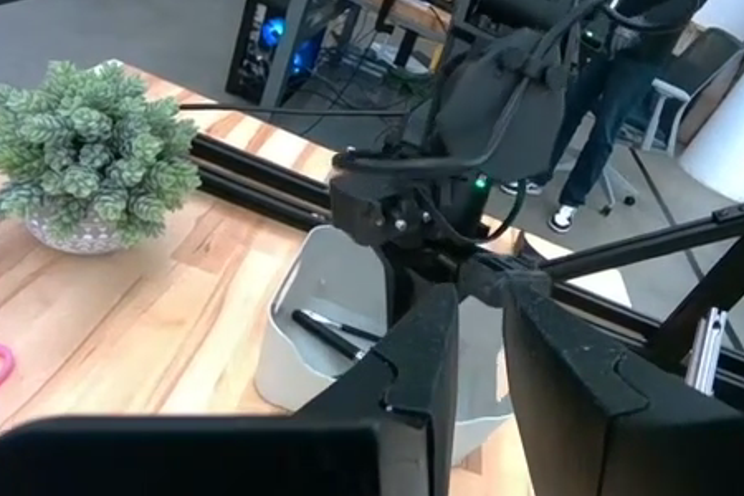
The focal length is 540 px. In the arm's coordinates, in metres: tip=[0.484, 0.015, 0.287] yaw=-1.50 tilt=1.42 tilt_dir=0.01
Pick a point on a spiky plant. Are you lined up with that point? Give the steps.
Spiky plant: at (80, 154)
Going straight down, the gripper lands: below the image
Gap right in the image ≈ -0.217 m
Gap up in the image ≈ 0.260 m
Image right, in the arm's axes = (cos(yaw), sin(yaw)) = (cos(-1.50), sin(-1.50)) = (0.071, -0.997)
Image up, in the arm's axes = (-sin(yaw), cos(yaw)) = (0.997, 0.071)
Move = gap right × image right + gap up × image up = -0.217 × (0.071, -0.997) + 0.260 × (0.997, 0.071) = (0.244, 0.235) m
New position = tip + move = (0.484, 0.015) + (0.244, 0.235) = (0.728, 0.250) m
Length of the move = √(0.244² + 0.235²) = 0.339 m
Lined up (within 0.02 m)? 0.339 ≥ 0.02, so no
